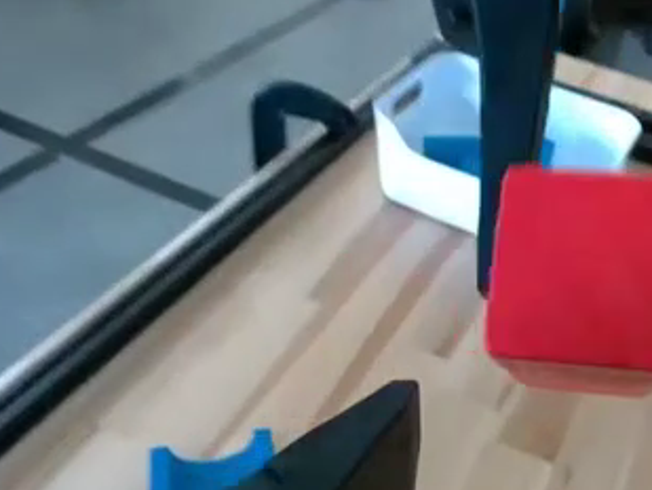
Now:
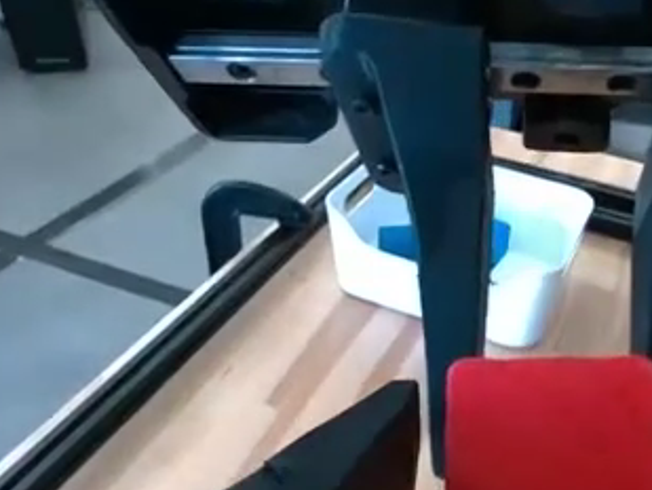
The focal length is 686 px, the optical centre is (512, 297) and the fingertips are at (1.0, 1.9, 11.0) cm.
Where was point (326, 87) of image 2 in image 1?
out of view
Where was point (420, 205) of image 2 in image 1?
[490, 45]
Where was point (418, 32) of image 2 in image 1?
out of view
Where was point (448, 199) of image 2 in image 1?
[517, 41]
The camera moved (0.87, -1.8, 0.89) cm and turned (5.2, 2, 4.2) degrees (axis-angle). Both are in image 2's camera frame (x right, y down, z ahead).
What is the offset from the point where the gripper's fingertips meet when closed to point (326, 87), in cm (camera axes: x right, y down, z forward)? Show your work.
Match in image 1: out of view, so can't triangulate
Depth ≈ 17.0 cm
Right of the camera = (x − centre x) × depth ÷ focal length = (326 − 512) × 17.0 ÷ 686 = -4.6 cm
Down from the camera = (y − centre y) × depth ÷ focal length = (87 − 297) × 17.0 ÷ 686 = -5.2 cm
Offset = (right, down, depth) − fingertips = (-4.6, -5.2, 17.0) − (1.0, 1.9, 11.0) = (-5.6, -7.1, 6.0) cm
If I closed now, would that point be between the fingertips? no
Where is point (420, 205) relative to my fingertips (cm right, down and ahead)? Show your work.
Match in image 1: (490, 45)
Lens distortion: small
Without the rotation = (490, 45) rotated by (-5.2, -2, -4.2) degrees = (451, 116)
Shift in y = 116 − 205 = -89 px
Pixels from centre = 116 − 297 = -181 px
Depth = (focal length × move down − pixels from centre × move ahead) ÷ shift = (686 × (-1.8) − (-181) × 0.89) ÷ (-89) = (-1234.8 − (-161.09)) ÷ (-89) = -1073.71 ÷ (-89) = 12.1 cm
Right of the camera = (x − centre x) × depth ÷ focal length = (420 − 512) × 12.1 ÷ 686 = -1.6 cm
Down from the camera = (y − centre y) × depth ÷ focal length = (205 − 297) × 12.1 ÷ 686 = -1.6 cm
Offset = (right, down, depth) − fingertips = (-1.6, -1.6, 12.1) − (1.0, 1.9, 11.0) = (-2.6, -3.5, 1.1) cm
If I closed now, would that point be between the fingertips? no
